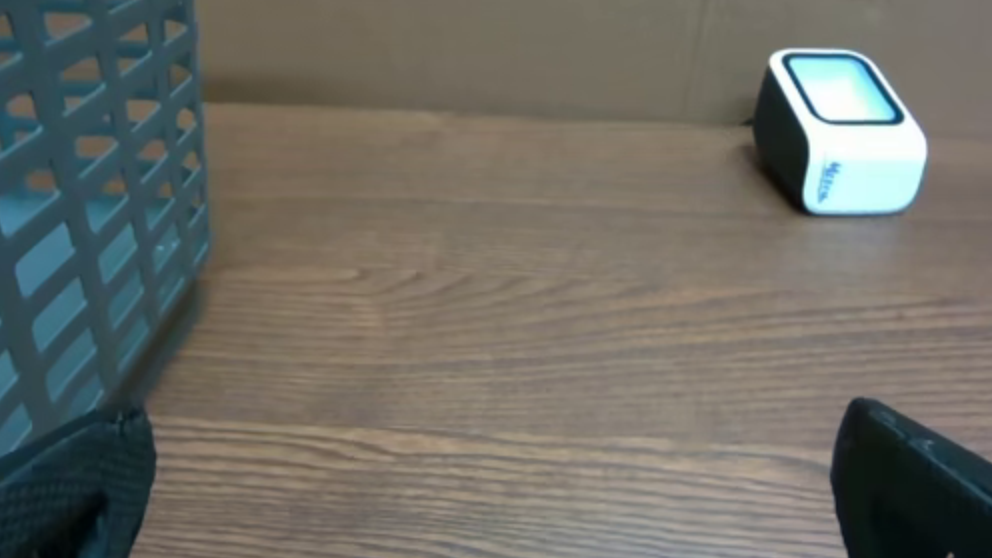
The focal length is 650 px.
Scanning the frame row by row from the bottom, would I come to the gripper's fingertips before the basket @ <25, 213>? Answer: Yes.
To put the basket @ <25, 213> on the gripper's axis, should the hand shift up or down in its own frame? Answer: It's down in the gripper's frame.
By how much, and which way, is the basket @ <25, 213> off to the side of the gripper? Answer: That's 14.6 centimetres to the left.
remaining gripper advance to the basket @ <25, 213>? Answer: That'd be 11.3 centimetres.
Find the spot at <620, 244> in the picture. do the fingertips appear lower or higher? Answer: In the picture, the fingertips appear lower than the spot at <620, 244>.
